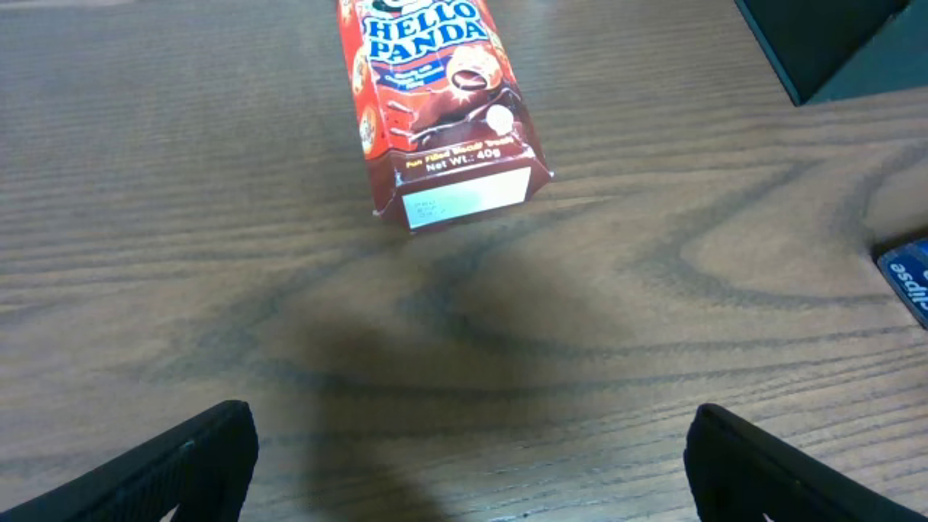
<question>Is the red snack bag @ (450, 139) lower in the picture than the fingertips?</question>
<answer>No.</answer>
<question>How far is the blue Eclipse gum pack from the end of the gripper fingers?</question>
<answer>It measures 23.6 cm.</answer>
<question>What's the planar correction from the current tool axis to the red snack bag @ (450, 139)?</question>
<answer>It's 0.6 cm left and 3.2 cm up in the gripper's frame.</answer>
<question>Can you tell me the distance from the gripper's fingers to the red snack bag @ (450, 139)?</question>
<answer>approx 12.7 cm</answer>
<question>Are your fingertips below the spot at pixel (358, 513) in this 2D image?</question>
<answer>No.</answer>
